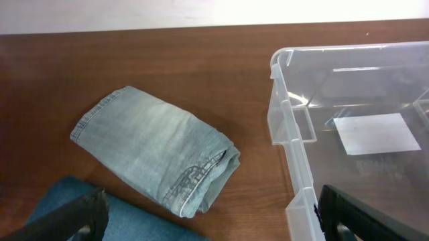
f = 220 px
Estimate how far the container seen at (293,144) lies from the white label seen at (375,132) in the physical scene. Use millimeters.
246
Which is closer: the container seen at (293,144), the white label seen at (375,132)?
container
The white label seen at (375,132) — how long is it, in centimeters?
12.5
